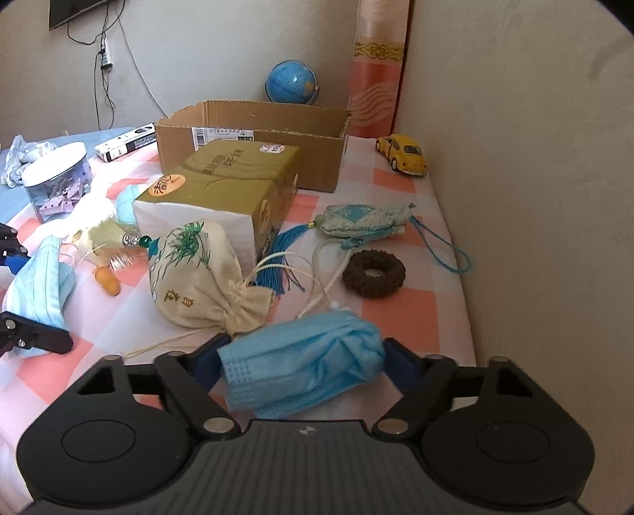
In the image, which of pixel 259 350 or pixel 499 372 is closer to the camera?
pixel 499 372

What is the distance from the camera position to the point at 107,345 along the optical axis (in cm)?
15.8

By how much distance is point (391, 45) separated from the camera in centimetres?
63.6

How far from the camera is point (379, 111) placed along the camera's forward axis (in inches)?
30.70

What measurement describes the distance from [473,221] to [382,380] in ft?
0.553

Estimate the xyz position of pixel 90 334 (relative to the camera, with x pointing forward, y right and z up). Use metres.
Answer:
(0.162, -0.151, -0.044)

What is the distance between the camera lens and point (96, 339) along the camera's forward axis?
16.0 centimetres

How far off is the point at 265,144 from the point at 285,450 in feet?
0.858

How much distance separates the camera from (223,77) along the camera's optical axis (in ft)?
3.666

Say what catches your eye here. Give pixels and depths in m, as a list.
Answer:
- open cardboard box (253, 134): 0.281 m
- gold tissue pack (221, 189): 0.188 m
- cream drawstring pouch (189, 274): 0.160 m

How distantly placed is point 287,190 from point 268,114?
0.205m

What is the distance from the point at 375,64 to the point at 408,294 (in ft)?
2.549

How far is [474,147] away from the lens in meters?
0.238

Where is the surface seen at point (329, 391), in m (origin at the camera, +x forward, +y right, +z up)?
(0.132, 0.010, -0.057)

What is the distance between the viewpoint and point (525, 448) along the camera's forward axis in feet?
0.129

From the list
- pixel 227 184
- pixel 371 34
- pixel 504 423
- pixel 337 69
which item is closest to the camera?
pixel 504 423

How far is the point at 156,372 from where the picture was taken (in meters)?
0.079

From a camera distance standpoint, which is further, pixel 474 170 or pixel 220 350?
pixel 474 170
